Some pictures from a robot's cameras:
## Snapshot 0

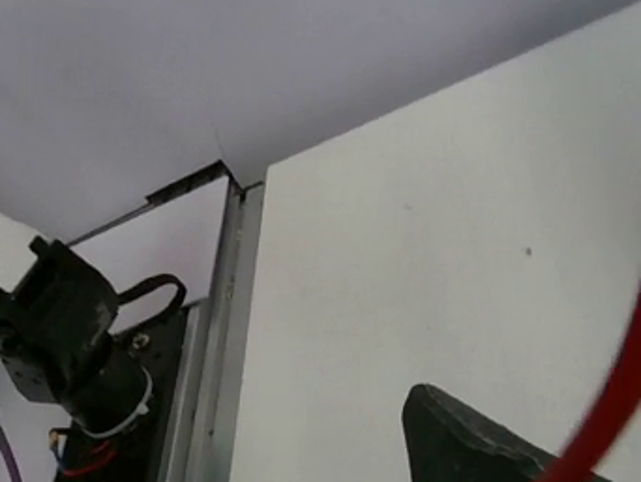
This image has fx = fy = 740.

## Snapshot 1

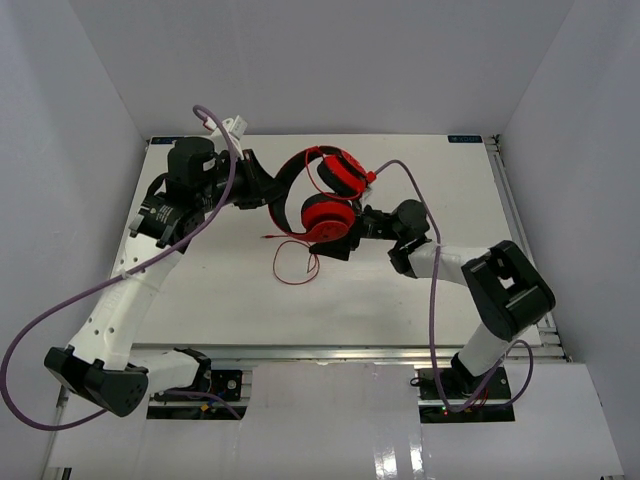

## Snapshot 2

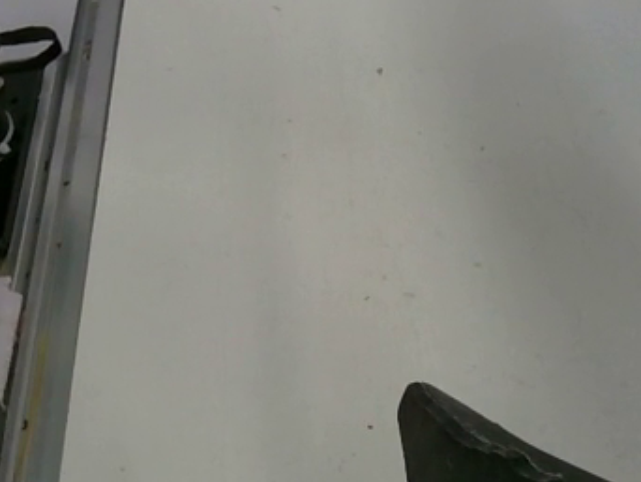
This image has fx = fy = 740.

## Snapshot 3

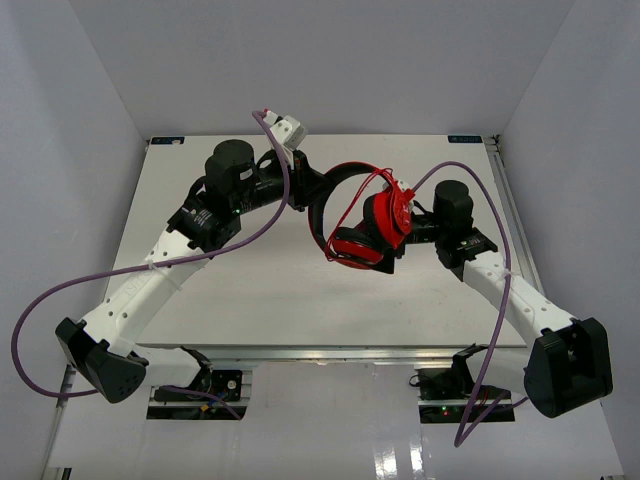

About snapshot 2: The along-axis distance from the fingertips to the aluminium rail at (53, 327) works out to 21.0 centimeters.
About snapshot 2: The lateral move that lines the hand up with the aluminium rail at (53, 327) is 10.7 centimeters to the left.
